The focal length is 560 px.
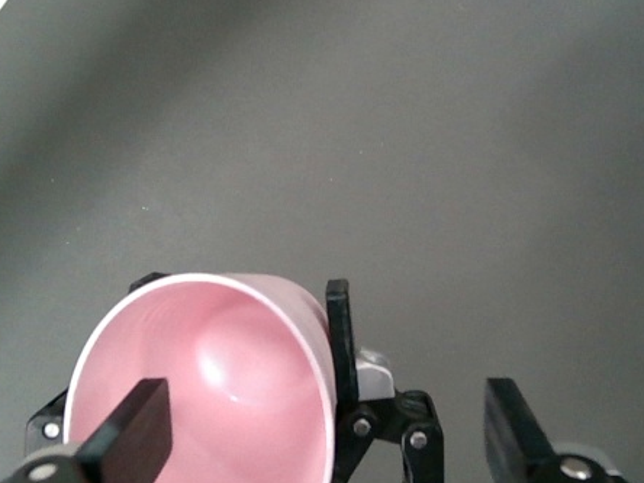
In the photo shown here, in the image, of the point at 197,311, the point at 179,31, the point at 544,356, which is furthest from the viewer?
the point at 544,356

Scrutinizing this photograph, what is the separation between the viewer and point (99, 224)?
63.2 centimetres

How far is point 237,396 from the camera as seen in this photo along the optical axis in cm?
25.1

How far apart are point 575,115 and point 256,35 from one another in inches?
12.87

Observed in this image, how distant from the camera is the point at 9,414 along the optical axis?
2.364 feet

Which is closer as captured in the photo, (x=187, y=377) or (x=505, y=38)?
(x=187, y=377)

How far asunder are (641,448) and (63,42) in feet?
2.519

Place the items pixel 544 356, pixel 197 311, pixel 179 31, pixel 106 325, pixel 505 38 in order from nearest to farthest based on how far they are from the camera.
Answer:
pixel 106 325
pixel 197 311
pixel 505 38
pixel 179 31
pixel 544 356

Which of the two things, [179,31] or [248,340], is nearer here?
[248,340]

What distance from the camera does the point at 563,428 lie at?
0.631 metres

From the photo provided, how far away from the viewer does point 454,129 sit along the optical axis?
55.3 centimetres

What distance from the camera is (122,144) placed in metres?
0.602

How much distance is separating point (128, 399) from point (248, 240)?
0.474 meters

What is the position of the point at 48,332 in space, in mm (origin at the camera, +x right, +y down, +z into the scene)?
(-319, 106, 681)

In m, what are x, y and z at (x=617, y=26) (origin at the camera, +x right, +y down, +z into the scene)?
(0.281, -0.204, 0.504)

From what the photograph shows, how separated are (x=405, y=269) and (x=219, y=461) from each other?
1.296ft

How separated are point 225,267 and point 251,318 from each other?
0.386 meters

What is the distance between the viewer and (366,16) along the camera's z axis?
0.532m

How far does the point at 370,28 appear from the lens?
0.535m

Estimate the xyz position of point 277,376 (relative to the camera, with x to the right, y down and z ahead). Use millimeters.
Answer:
(-19, 59, 252)

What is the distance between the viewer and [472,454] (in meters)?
0.654

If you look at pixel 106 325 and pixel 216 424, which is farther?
pixel 216 424

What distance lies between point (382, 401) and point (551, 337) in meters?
0.453
